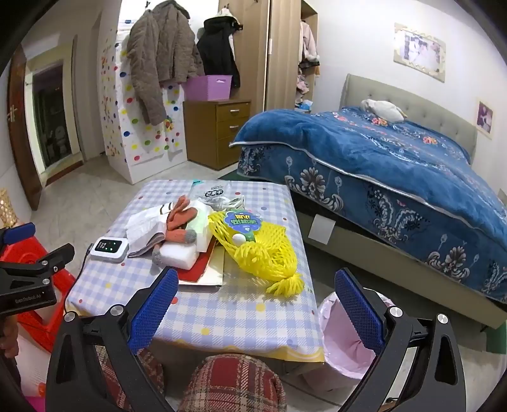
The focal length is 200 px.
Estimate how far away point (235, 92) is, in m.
1.514
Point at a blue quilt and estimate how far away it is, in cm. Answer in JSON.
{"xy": [404, 181], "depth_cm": 43.4}
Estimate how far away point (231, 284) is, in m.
0.308
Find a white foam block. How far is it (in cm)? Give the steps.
Position in the image: (321, 229)
Endpoints: (311, 225), (331, 233)
Size in the image = sqrt((331 - 311)**2 + (233 - 225)**2) = 22 px
Actual size ~ 8.0 cm
Depth = focal length * actual size / size in the image = 200 * 8.0 / 22 = 72.7 cm
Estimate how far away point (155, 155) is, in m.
1.459
